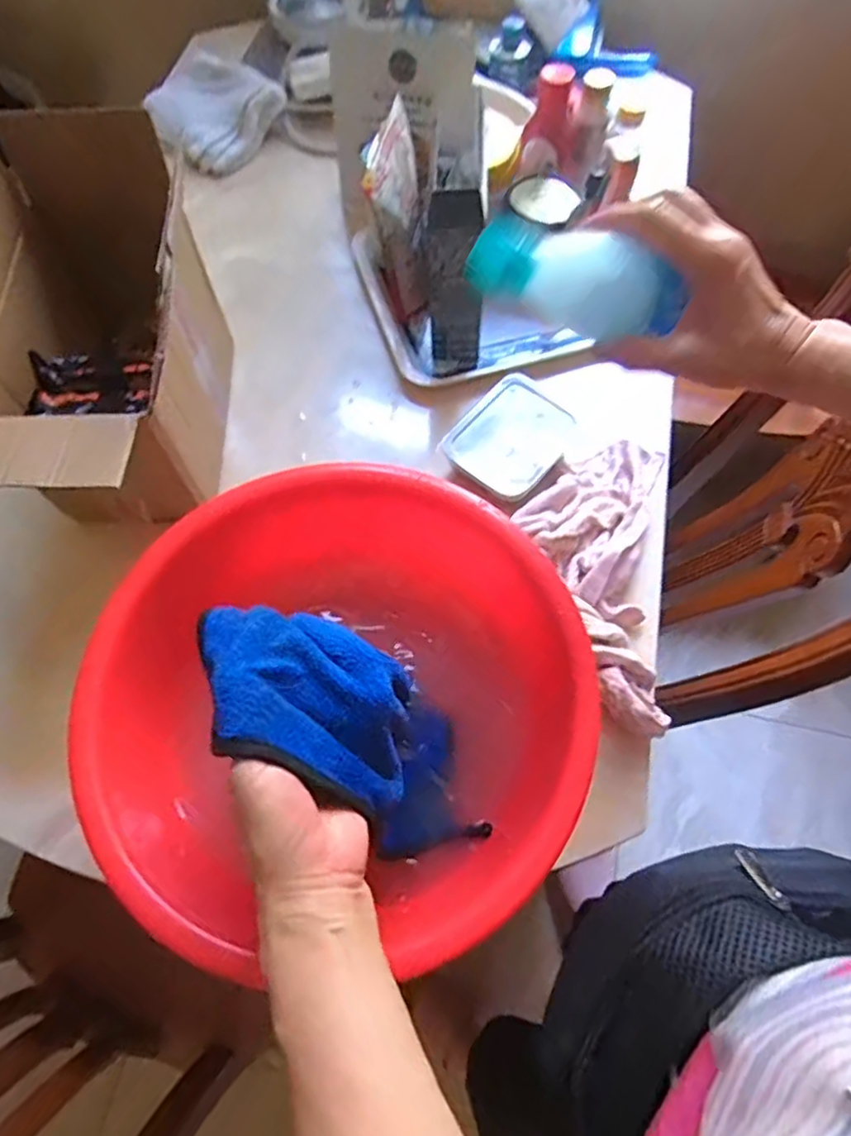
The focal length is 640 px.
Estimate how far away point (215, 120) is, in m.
0.917
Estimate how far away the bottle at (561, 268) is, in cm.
36.6
